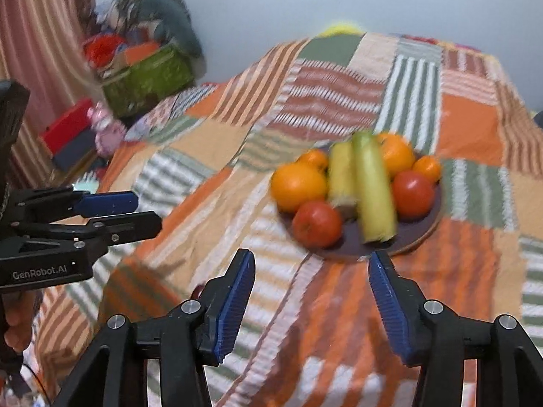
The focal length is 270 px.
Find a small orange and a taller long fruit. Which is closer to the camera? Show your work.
Small orange: pixel (297, 184), depth ~ 26.8 cm
Taller long fruit: pixel (375, 201), depth ~ 23.6 cm
Depths: 23.6 < 26.8
Answer: taller long fruit
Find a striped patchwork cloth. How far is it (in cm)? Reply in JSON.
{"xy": [311, 384], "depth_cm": 15.6}
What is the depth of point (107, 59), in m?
1.053
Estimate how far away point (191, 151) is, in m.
0.396
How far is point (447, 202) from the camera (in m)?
0.269
